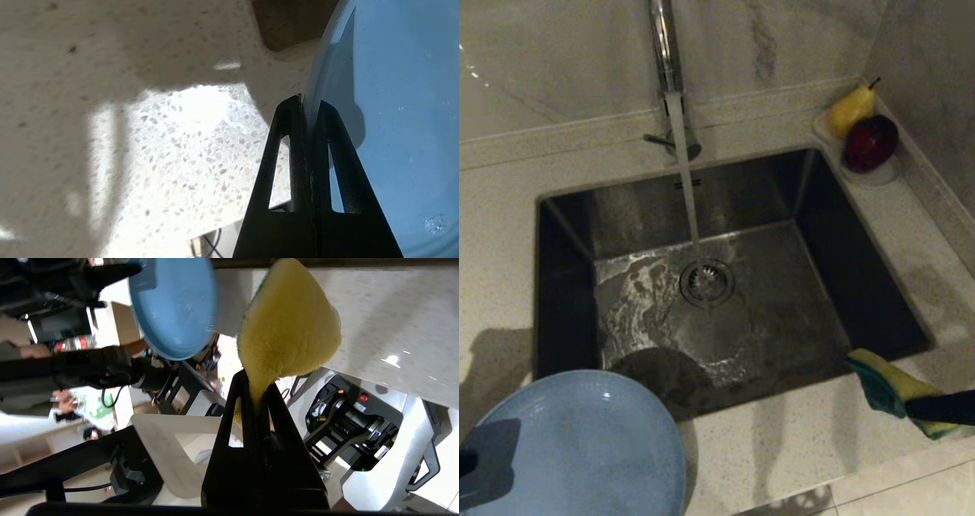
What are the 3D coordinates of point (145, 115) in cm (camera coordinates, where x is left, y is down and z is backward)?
(4.8, -0.8, -20.4)

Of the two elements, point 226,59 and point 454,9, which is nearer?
point 454,9

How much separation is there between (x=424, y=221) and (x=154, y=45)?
0.173m

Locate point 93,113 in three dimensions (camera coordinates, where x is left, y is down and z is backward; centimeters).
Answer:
(7.5, -0.9, -19.9)

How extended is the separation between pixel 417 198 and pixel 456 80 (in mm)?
62

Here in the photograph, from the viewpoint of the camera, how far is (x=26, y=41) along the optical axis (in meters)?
0.179

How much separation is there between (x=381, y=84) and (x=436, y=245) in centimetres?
9.7

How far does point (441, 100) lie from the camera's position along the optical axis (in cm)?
15.1

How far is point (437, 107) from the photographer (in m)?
0.152

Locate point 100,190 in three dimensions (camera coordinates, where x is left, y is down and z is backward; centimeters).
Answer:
(7.7, 3.7, -21.6)

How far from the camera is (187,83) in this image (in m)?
0.201

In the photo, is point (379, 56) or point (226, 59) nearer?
point (379, 56)

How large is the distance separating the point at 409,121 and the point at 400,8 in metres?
0.052

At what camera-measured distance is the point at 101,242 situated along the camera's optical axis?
224 millimetres

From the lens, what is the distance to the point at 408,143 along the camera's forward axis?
15.3 centimetres

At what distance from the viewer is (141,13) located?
184 millimetres

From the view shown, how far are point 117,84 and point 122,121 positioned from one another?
0.84 inches

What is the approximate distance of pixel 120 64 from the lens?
0.630ft

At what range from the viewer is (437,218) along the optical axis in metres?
0.168

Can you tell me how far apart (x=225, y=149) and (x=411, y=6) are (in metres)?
0.134
